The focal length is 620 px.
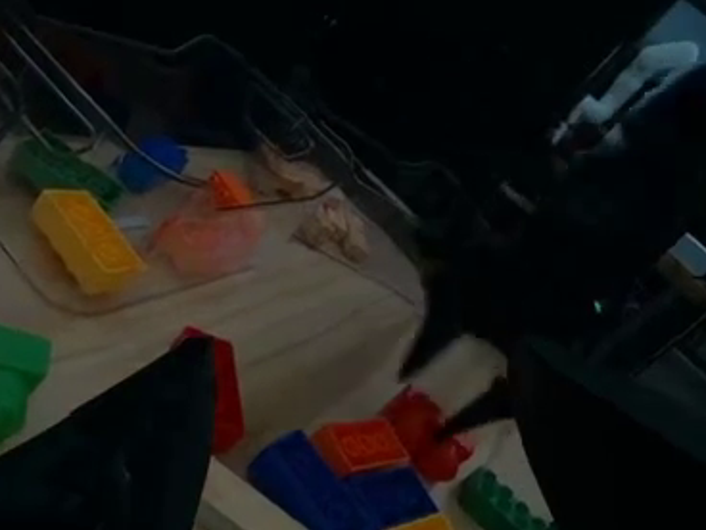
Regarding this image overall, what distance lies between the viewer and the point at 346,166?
759 mm

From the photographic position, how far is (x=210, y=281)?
453mm

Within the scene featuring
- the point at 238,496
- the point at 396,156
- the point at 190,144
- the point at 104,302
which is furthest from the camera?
the point at 396,156

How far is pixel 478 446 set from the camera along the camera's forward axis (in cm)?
55.2

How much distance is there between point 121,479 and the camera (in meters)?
0.06

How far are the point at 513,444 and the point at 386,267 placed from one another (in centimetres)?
23.7

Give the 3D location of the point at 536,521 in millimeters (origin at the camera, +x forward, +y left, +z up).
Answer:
(491, -141, -198)

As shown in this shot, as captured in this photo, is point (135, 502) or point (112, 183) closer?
point (135, 502)

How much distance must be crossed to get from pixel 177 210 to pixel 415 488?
0.26 metres

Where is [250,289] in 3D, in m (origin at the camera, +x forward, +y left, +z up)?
(0.484, 0.081, -0.019)

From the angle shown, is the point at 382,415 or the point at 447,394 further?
the point at 447,394

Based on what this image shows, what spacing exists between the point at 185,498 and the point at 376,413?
0.40 meters

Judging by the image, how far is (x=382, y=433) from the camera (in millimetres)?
403

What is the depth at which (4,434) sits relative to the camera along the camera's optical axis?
0.24 m

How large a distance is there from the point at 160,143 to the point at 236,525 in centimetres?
32.6

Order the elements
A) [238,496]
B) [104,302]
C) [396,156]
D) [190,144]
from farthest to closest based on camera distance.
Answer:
1. [396,156]
2. [190,144]
3. [104,302]
4. [238,496]

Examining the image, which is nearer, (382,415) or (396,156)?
(382,415)

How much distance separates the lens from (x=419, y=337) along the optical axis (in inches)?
17.76

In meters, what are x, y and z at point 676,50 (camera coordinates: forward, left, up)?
(2.496, -1.260, 0.838)

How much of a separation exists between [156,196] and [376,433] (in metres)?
0.24

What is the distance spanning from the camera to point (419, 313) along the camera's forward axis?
0.69 meters

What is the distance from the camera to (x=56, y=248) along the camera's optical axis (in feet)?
1.13

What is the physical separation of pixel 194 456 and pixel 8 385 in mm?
195
